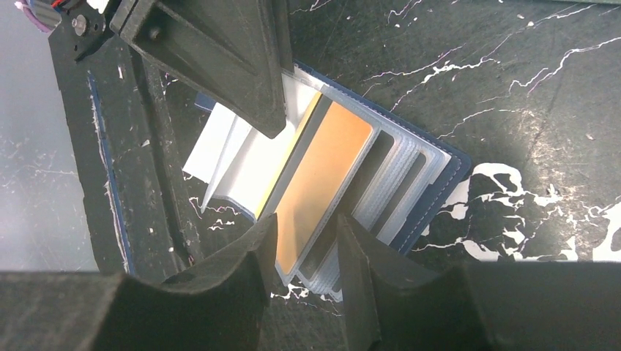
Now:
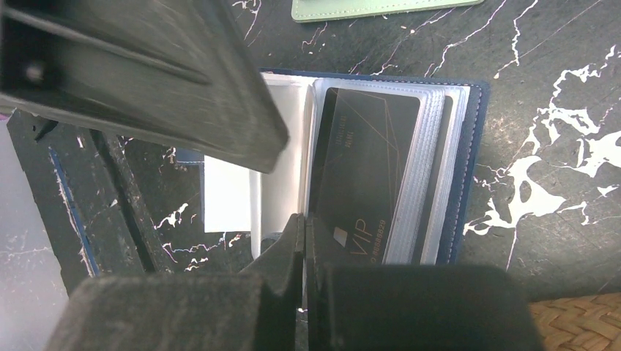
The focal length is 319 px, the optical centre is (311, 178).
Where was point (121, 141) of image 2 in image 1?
[164, 81]
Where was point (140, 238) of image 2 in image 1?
[167, 184]
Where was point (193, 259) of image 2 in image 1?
[219, 220]
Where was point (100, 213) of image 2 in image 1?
[130, 151]
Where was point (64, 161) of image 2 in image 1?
[102, 88]
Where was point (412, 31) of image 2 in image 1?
[530, 24]
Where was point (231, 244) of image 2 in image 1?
hidden
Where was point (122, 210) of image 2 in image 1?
[153, 153]
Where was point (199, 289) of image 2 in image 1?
on the gripper
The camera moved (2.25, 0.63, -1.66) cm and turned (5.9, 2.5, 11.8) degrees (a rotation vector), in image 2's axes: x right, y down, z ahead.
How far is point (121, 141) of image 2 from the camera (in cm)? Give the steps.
In image 1: (164, 81)
Lens distortion: small
Without the rotation = (164, 81) rotated by (-5.9, -2.5, -11.8) degrees = (137, 147)
Parallax in x = 137 − 121 = 16 px
Pixels from centre = 137 − 311 = -174 px
Depth = (focal length × move right − pixels from centre × move ahead) / parallax = (319 × 2.25 − (-174) × (-1.66)) / 16 = (717.75 − 288.84) / 16 = 428.91 / 16 = 26.8 cm
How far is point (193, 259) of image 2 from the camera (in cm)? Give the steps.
In image 1: (219, 220)
Lens distortion: small
Without the rotation = (219, 220) rotated by (-5.9, -2.5, -11.8) degrees = (216, 275)
Parallax in x = 216 − 193 = 23 px
Pixels from centre = 216 − 311 = -95 px
Depth = (focal length × move right − pixels from centre × move ahead) / parallax = (319 × 2.25 − (-95) × (-1.66)) / 23 = (717.75 − 157.7) / 23 = 560.05 / 23 = 24.3 cm
